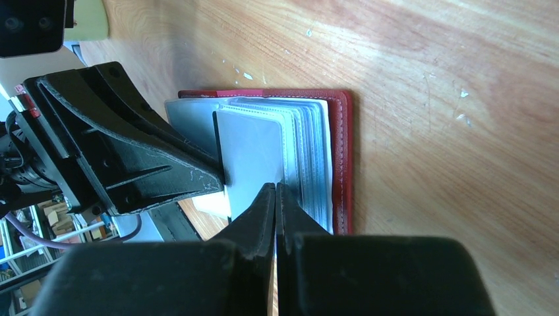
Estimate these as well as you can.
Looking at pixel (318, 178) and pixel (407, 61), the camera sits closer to pixel (407, 61).
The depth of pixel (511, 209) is 9 cm.
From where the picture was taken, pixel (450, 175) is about 10 cm away.
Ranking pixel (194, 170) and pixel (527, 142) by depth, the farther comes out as pixel (194, 170).
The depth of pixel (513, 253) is 9 cm.
